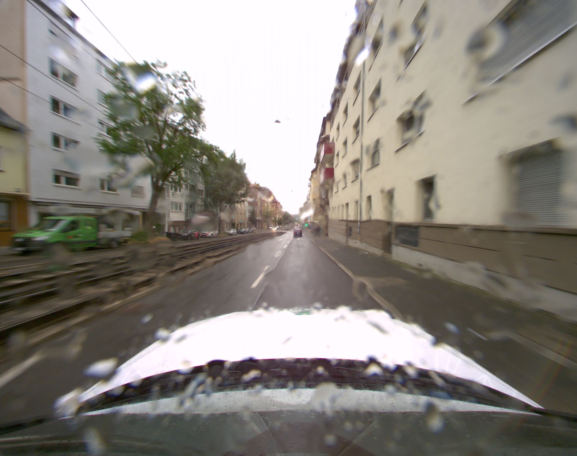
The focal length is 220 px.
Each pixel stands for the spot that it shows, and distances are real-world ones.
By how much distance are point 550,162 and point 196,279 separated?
838cm

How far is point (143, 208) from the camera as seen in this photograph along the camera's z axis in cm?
2597

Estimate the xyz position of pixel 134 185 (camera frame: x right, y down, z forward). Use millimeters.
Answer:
(-17619, -4554, 24048)

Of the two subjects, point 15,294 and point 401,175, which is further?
point 401,175

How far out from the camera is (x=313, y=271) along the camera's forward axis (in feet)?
24.9

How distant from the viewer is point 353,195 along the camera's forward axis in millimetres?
15963

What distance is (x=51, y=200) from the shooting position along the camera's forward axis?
1600cm

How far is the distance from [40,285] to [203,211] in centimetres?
3864

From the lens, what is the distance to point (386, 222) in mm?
10296

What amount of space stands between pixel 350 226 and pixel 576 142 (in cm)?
1380

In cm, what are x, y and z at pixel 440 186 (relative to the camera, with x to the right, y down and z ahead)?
(419, -111, 611)

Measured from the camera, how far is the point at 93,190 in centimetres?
1920

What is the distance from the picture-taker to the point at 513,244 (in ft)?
13.1

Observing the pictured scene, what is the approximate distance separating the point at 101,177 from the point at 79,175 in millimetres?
1939

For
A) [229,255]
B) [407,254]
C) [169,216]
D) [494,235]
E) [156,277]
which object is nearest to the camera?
[494,235]

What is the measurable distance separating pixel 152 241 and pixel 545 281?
2450 centimetres

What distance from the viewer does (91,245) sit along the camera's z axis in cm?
1454

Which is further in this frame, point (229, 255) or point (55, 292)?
point (229, 255)

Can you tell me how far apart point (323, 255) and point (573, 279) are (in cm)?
933

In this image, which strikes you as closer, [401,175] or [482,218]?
[482,218]

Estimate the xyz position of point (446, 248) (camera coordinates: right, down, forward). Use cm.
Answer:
(412, 58, 579)

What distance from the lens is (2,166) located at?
13725 millimetres

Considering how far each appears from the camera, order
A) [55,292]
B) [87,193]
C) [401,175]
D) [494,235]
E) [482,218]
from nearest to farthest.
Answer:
[494,235]
[482,218]
[55,292]
[401,175]
[87,193]
